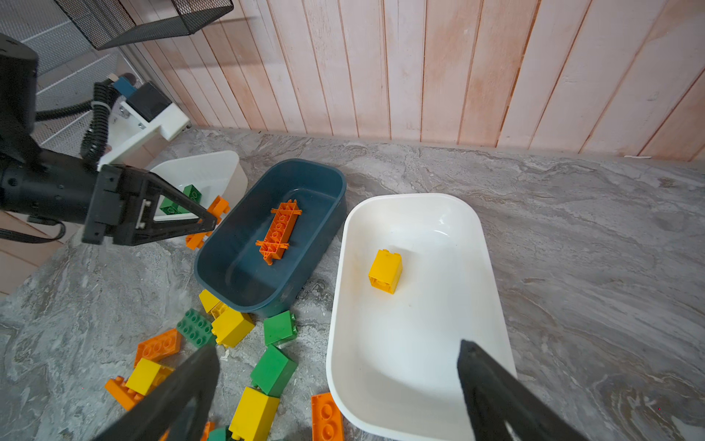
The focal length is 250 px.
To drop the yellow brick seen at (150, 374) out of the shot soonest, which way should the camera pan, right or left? Right
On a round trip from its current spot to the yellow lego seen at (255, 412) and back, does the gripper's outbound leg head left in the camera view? Yes
